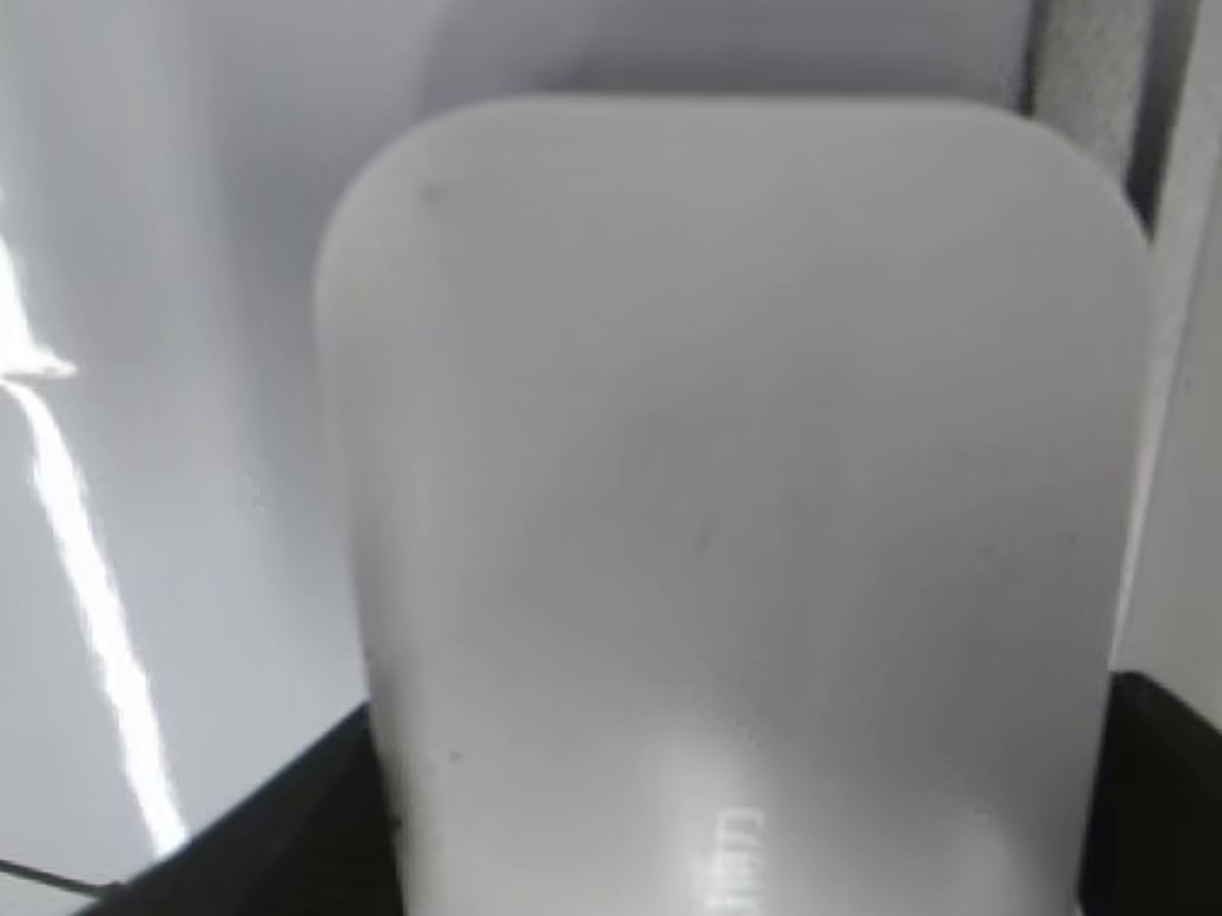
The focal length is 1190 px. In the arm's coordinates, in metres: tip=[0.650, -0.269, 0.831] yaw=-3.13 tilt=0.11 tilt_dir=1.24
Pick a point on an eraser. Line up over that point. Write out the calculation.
Eraser: at (730, 603)
Going straight down, the gripper lands at: (759, 760)
Gap right in the picture ≈ -0.003 m
Gap up in the picture ≈ 0.028 m
Picture right, in the arm's axes = (cos(yaw), sin(yaw)) = (cos(-3.13), sin(-3.13)) = (-1.000, -0.012)
Picture up, in the arm's axes = (-sin(yaw), cos(yaw)) = (0.012, -1.000)
Move = gap right × picture right + gap up × picture up = -0.003 × (-1.000, -0.012) + 0.028 × (0.012, -1.000) = (0.003, -0.028) m
New position = tip + move = (0.650, -0.269) + (0.003, -0.028) = (0.653, -0.297) m
Distance to move = √(0.003² + (-0.028)²) = 0.028 m
Lined up before the move (within 0.02 m)? 0.028 ≥ 0.02, so no
